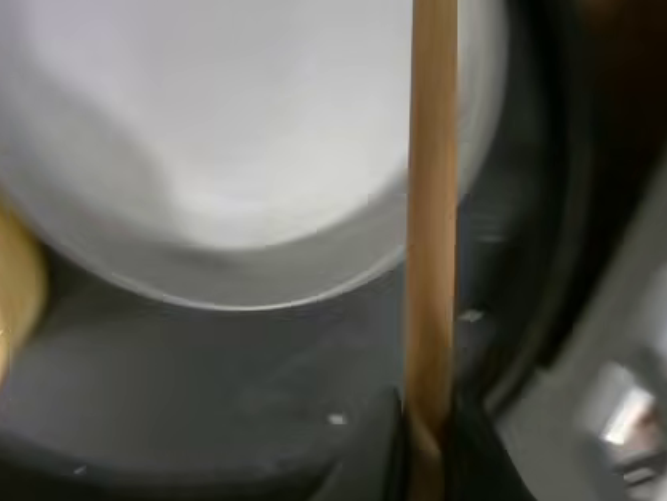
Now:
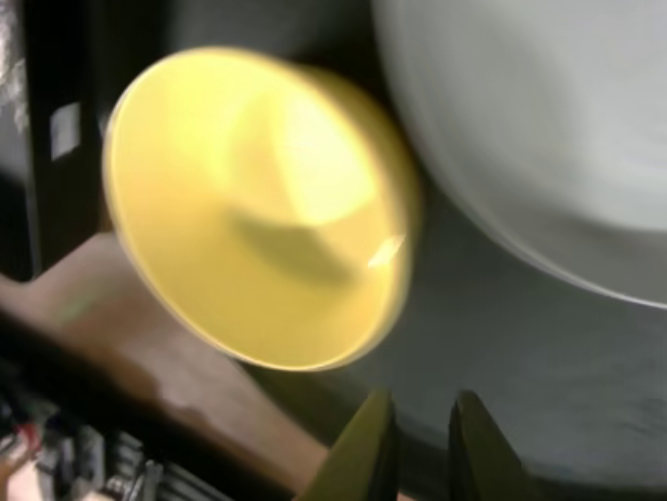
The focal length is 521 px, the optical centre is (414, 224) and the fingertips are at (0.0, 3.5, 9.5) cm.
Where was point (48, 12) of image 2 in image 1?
out of view
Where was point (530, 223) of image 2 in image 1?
[143, 266]
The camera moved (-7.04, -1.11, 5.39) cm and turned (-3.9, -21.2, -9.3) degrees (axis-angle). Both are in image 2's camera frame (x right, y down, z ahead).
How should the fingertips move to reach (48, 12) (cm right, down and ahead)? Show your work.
In image 1: out of view, so can't triangulate
Depth ≈ 20.0 cm
Right of the camera ≈ -14.2 cm
Down from the camera ≈ -8.3 cm
From the fingertips = (right, down, depth) - fingertips = (-14.2, -8.3, 20.0) - (0.0, 3.5, 9.5) = (-14.2, -11.8, 10.5) cm
Between the fingers? no
